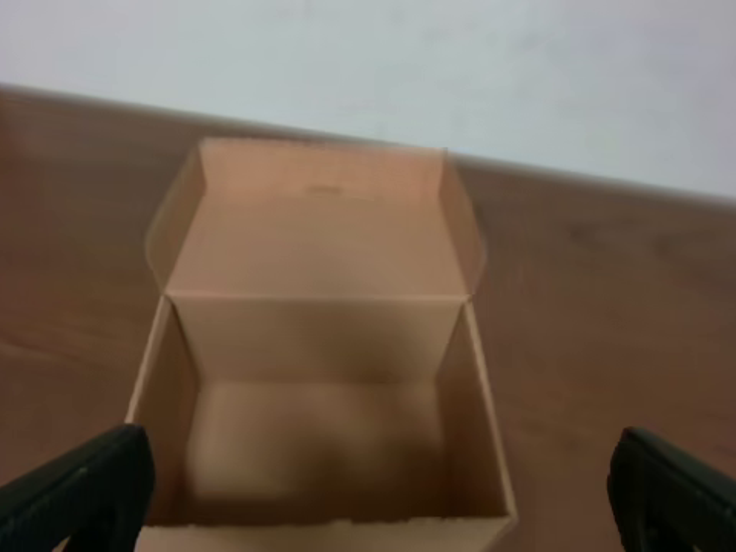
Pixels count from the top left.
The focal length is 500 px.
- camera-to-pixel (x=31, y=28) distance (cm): 56.8
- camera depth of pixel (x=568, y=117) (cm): 54.2
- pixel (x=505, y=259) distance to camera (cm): 48.8
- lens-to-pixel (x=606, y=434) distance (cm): 37.3
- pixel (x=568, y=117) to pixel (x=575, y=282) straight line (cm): 19.4
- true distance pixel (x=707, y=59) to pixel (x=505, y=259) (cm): 27.8
